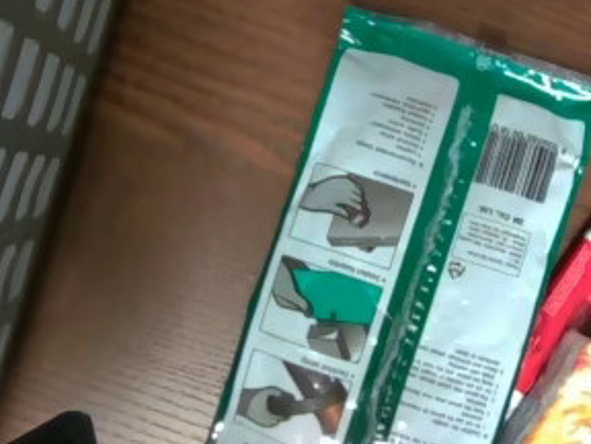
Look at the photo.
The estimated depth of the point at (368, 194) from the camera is 320 mm.
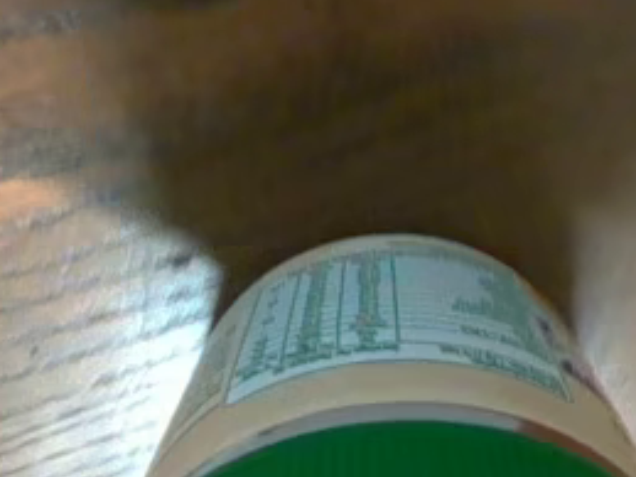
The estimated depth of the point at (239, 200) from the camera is 132 mm.
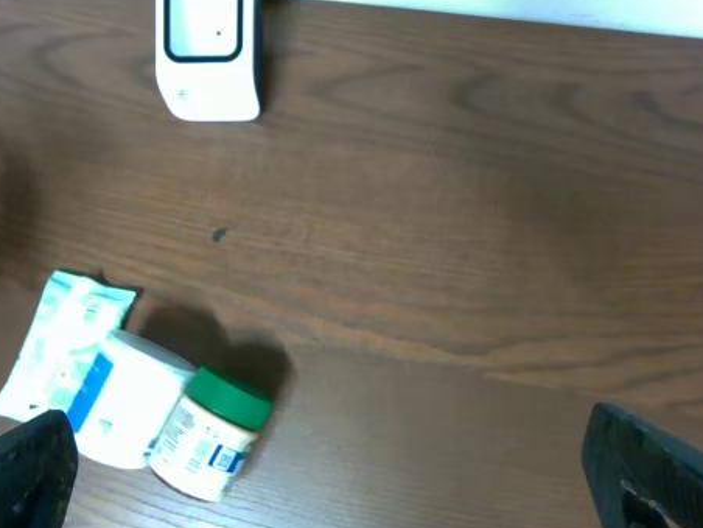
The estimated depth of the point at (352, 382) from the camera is 429 mm.
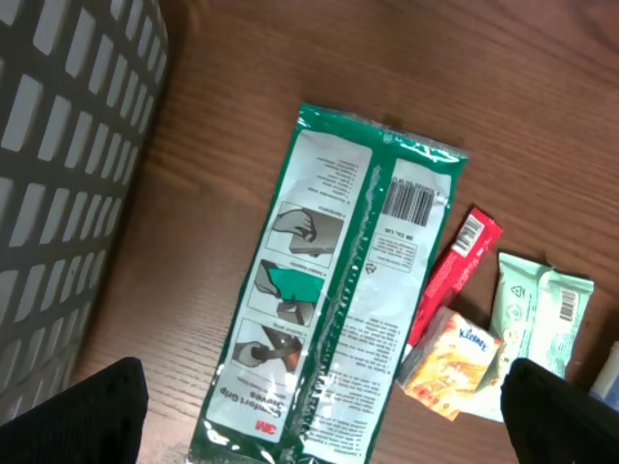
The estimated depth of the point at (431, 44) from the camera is 348 mm.
